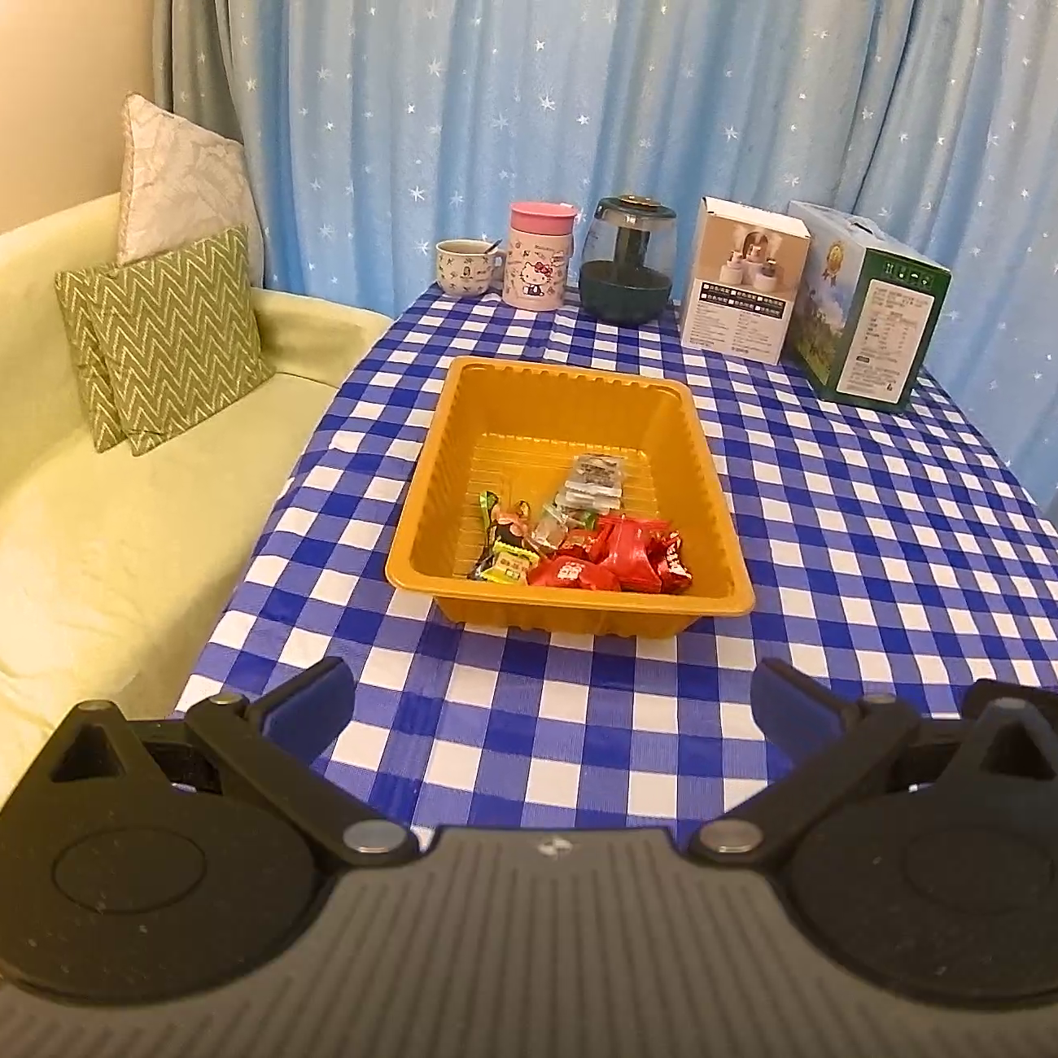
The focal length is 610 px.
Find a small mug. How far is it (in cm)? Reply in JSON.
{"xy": [463, 269], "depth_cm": 77.1}
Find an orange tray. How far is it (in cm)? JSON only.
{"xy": [509, 427], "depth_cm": 54.6}
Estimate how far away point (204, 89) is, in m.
1.040
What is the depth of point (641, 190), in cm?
92.1
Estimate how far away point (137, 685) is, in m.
0.690
